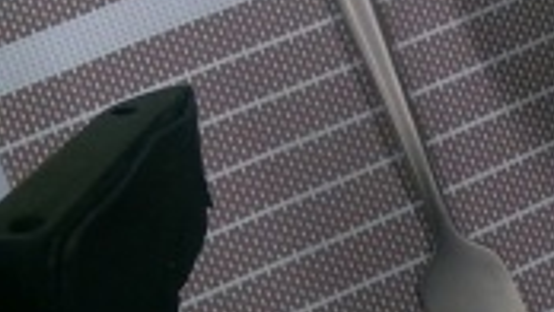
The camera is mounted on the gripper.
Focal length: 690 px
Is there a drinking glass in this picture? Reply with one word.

No

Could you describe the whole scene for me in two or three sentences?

A silvery metal utensil lies on the right side of a woven, brownish-grey surface crossed by pale diagonal stripes. A dark, blocky object, probably part of the gripper, juts in from the lower left. The light is fairly dim, and a wider pale band crosses the top left corner.

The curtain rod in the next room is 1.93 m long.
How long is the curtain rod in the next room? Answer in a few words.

1.93 m

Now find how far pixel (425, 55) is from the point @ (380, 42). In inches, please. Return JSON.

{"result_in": 0.5}

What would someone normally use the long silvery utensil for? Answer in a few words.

Eating or serving food

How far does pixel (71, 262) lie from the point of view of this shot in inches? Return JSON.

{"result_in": 2.8}

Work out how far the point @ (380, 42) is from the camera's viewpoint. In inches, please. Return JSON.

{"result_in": 6.6}

